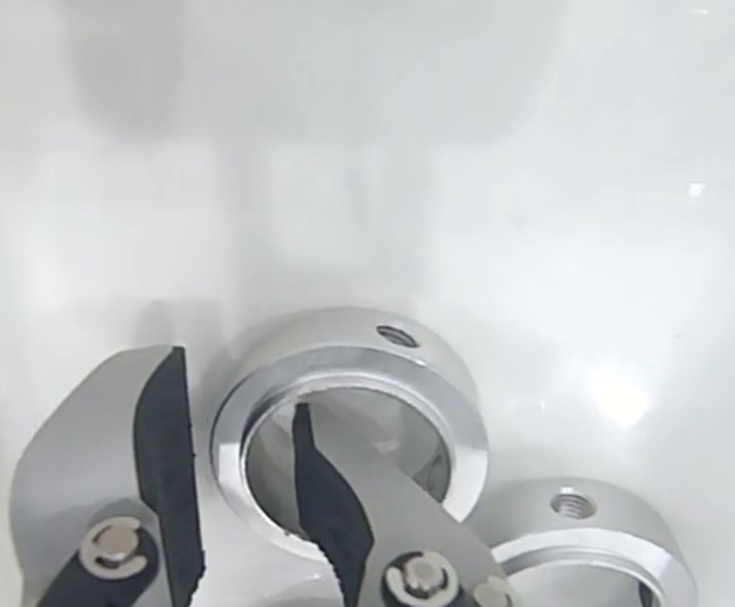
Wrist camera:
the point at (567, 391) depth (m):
0.13
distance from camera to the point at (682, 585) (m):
0.13
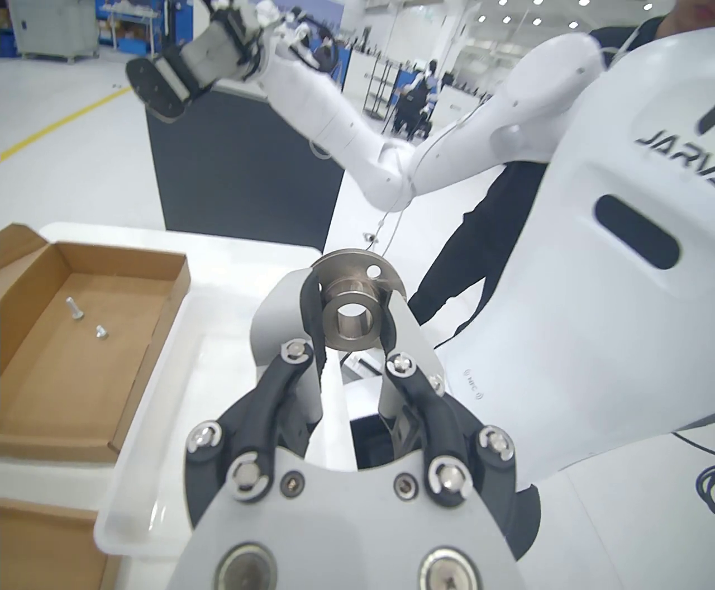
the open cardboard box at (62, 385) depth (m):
0.33
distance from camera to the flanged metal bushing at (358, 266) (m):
0.14
